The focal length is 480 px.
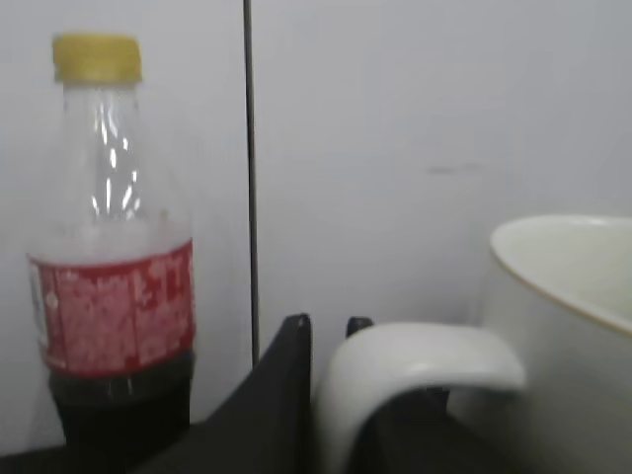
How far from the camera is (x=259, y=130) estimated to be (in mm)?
278

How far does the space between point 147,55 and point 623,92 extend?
309 millimetres

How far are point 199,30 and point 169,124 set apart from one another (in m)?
0.052

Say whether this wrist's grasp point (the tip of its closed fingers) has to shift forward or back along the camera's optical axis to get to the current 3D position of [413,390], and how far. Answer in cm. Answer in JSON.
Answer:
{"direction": "back", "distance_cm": 4.0}

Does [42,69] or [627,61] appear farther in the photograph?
[627,61]

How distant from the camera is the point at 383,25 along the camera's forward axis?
0.914 feet

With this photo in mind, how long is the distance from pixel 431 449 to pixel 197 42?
0.786ft

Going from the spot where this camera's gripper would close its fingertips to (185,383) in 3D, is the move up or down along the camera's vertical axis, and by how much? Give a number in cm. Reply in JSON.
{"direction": "down", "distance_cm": 3.3}

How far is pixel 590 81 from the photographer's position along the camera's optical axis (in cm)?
32.6

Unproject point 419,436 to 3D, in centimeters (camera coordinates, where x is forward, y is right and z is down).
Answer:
(6.9, 1.5, 3.1)

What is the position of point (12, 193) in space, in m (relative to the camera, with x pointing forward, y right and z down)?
(0.255, -0.158, -0.014)

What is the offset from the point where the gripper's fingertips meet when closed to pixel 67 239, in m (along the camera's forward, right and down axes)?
(0.058, -0.093, -0.029)

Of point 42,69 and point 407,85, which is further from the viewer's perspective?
point 407,85

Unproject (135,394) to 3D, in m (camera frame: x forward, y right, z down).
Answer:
(0.191, -0.070, 0.068)

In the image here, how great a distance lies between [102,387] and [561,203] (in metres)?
0.313

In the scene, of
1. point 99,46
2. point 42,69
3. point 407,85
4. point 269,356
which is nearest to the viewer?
point 269,356

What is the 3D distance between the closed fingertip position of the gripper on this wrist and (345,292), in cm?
20.6

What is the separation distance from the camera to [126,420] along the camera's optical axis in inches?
7.63

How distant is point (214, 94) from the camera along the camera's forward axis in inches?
10.44

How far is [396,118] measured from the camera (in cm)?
29.7

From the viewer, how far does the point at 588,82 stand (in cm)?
32.6

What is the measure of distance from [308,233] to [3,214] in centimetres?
16.7

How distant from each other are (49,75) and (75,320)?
0.440ft

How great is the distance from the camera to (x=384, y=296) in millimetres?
334

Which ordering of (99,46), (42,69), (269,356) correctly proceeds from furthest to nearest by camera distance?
(42,69) → (99,46) → (269,356)

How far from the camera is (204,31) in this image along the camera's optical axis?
0.837ft

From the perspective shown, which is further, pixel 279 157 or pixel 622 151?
pixel 622 151
